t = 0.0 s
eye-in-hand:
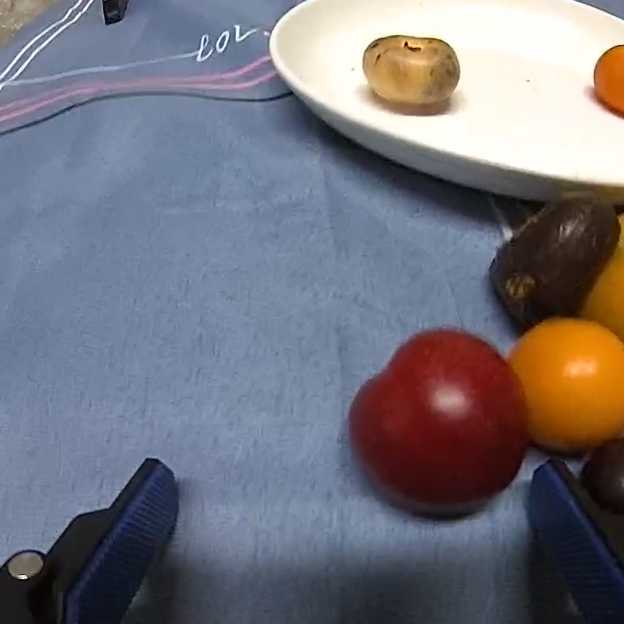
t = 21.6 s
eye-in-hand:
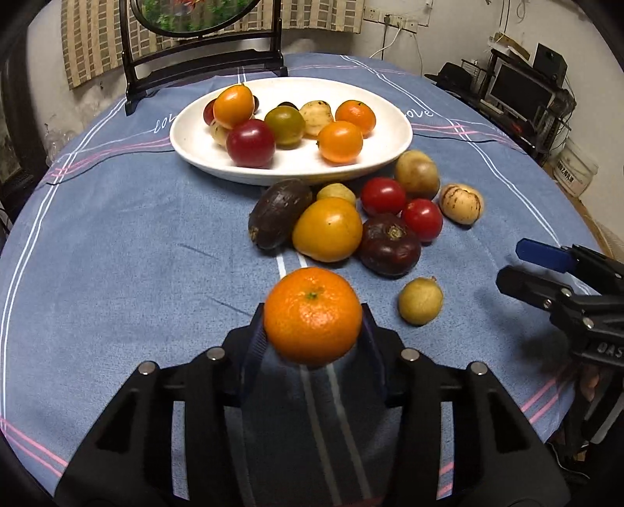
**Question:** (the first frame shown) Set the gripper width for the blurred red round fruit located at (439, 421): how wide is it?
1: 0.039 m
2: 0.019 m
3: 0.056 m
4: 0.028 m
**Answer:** 1: 0.039 m

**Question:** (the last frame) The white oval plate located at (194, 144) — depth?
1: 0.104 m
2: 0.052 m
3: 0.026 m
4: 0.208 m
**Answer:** 4: 0.208 m

